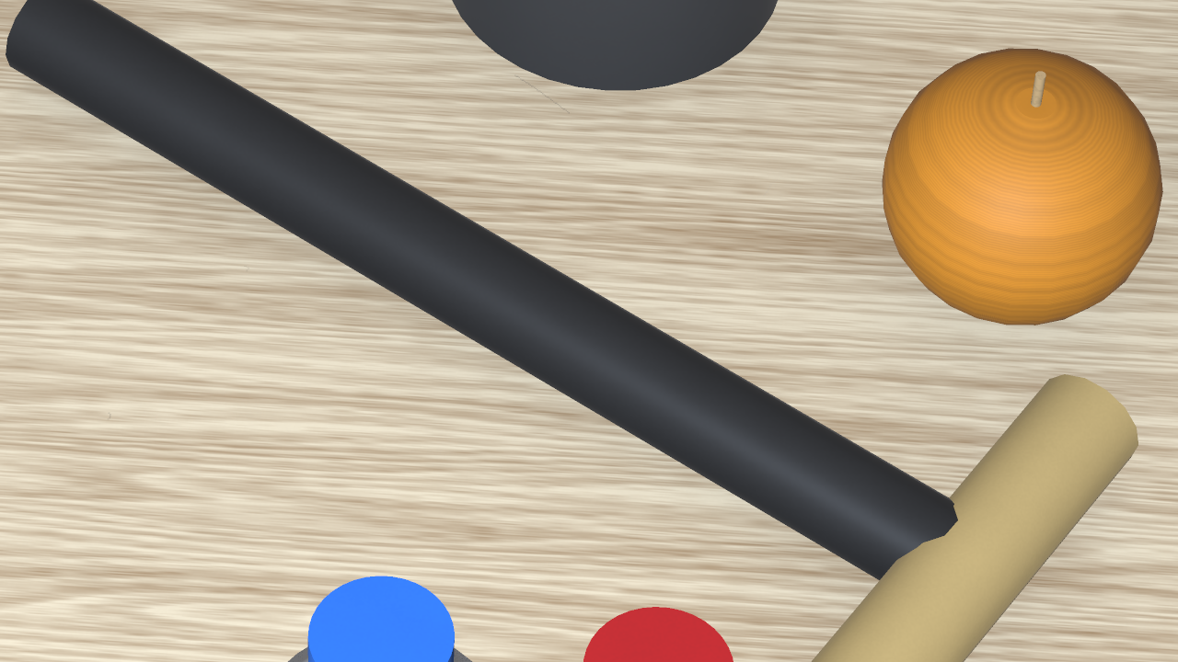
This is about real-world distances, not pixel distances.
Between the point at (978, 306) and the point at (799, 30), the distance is 0.4 ft.
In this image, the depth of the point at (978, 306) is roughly 4.0 ft.
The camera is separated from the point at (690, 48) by 4.2 ft.
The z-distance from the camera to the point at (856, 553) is 3.9 ft.
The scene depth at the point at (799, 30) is 4.3 ft.
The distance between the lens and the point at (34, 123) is 4.2 ft.
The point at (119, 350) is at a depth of 4.0 ft.
